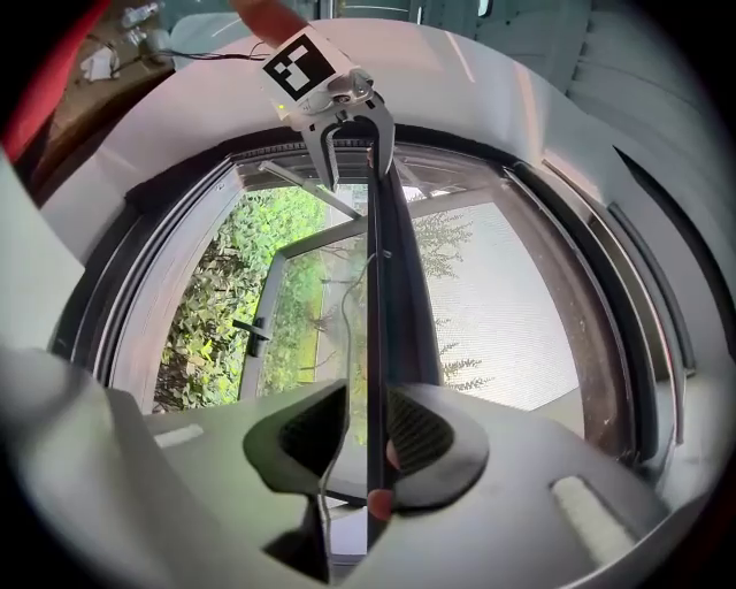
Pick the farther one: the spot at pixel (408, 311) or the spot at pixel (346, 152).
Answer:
the spot at pixel (346, 152)
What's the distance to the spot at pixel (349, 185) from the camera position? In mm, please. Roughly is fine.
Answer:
approx. 444 mm
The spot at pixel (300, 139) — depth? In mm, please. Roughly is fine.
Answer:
approx. 304 mm
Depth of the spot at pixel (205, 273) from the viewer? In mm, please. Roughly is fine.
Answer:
approx. 397 mm
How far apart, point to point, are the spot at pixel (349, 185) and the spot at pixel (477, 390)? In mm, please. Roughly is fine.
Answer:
approx. 564 mm
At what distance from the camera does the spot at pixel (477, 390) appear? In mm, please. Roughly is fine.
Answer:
approx. 255 mm
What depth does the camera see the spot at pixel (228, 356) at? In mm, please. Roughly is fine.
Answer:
approx. 478 mm
